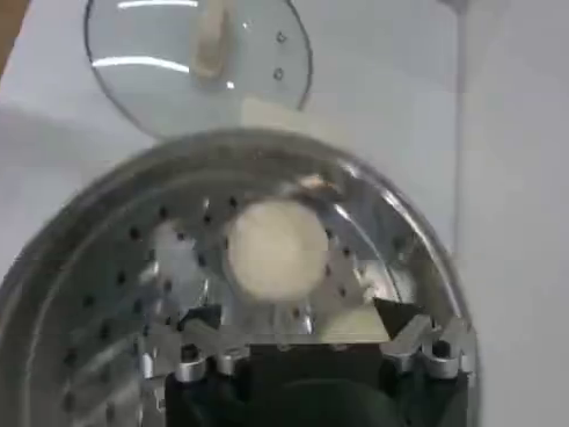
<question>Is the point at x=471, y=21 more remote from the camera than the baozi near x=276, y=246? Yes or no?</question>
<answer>Yes.</answer>
